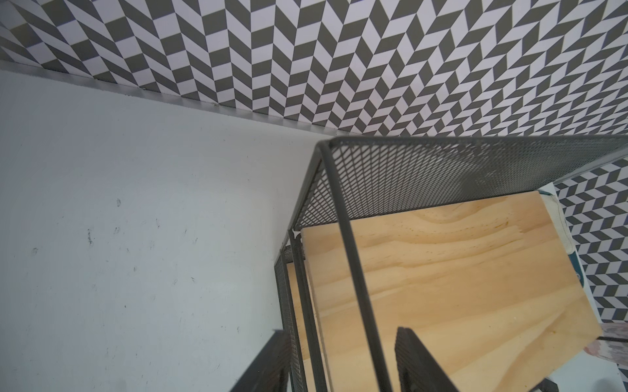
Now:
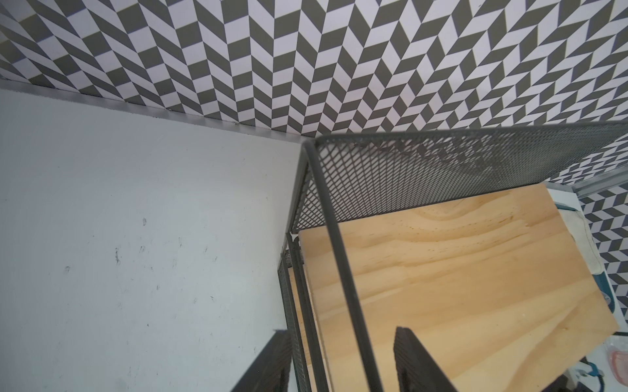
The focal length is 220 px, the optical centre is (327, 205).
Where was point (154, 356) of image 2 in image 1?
[133, 337]
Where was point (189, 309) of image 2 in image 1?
[169, 291]
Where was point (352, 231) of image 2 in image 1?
hidden
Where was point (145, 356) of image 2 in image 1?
[123, 337]
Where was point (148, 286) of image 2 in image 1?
[124, 268]
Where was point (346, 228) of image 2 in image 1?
hidden
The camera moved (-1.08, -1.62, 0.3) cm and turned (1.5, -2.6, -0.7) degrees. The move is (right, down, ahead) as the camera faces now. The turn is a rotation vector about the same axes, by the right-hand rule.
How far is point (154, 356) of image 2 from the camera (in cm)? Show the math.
Same point in image 1: (133, 337)
Lens distortion: small, but non-square pixels can throw off triangulation
Estimated depth: about 23.0 cm
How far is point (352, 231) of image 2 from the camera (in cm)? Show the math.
Same point in image 1: hidden, so can't triangulate
Estimated depth: about 16.3 cm
